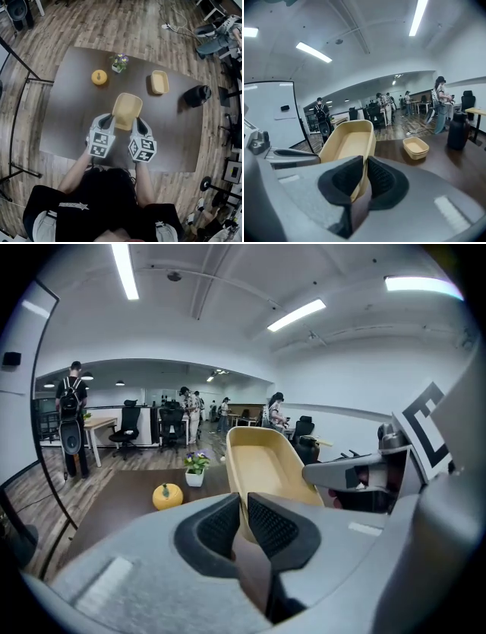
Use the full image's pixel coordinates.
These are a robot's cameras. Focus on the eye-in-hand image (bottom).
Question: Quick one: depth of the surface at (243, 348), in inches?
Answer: 108

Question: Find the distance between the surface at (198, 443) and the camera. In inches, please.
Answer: 126

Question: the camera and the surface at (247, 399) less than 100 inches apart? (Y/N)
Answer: N

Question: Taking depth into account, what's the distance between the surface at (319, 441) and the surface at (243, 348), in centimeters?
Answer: 304

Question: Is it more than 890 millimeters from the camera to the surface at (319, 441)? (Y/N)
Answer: Y

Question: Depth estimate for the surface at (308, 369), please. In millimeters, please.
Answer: 2531

